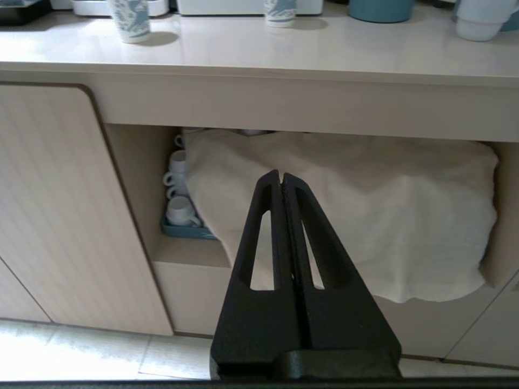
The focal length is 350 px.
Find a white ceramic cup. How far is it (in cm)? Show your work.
Position in the image: (181, 216)
Endpoints: (183, 225), (185, 197)
Size in the image = √((185 − 183)² + (225 − 197)²) = 28 px
True size ≈ 7.1 cm
Distance = focal length × true size / size in the image = 350 × 7.1 / 28 = 88.8 cm
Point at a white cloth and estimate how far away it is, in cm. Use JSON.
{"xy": [403, 189], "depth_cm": 75.1}
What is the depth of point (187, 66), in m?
0.51
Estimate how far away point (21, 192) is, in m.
0.73
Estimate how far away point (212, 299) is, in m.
0.94
